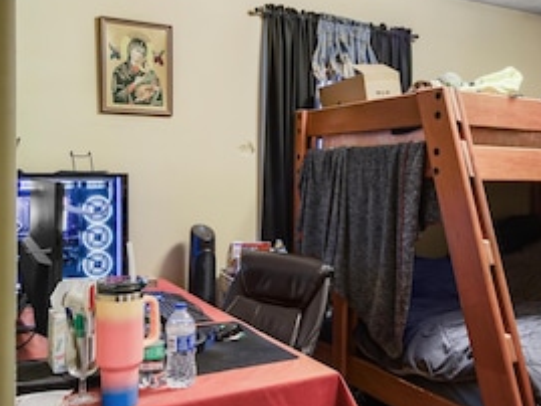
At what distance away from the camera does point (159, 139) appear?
292cm

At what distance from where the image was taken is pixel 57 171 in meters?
2.64

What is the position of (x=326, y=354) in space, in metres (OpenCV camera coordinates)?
(0.29, 0.77, 2.82)

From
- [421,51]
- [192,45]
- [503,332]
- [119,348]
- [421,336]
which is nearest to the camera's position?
[119,348]

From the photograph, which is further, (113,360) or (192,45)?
(192,45)

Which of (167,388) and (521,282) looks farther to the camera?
(521,282)

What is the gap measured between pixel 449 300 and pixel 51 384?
2109 mm

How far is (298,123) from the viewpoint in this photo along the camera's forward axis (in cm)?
312

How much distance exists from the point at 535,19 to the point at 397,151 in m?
2.67

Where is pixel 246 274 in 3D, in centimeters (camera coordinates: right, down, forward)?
(-10, 29, 228)

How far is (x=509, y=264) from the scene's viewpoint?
11.3ft

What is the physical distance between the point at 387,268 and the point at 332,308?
467 millimetres

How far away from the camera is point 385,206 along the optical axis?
237 centimetres

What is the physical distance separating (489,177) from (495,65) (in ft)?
7.46

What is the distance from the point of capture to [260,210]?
3205 mm

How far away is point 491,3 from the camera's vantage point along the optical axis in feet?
12.7

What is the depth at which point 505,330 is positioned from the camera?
1.95m

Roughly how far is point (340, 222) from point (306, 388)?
1.30 meters

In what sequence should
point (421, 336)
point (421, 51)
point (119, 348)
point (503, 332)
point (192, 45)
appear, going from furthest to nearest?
1. point (421, 51)
2. point (192, 45)
3. point (421, 336)
4. point (503, 332)
5. point (119, 348)

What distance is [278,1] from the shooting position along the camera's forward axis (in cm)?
316

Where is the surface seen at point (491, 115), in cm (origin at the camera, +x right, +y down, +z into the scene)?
(91, -36, 216)

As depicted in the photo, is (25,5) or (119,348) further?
(25,5)

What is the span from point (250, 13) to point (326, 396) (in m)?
2.31
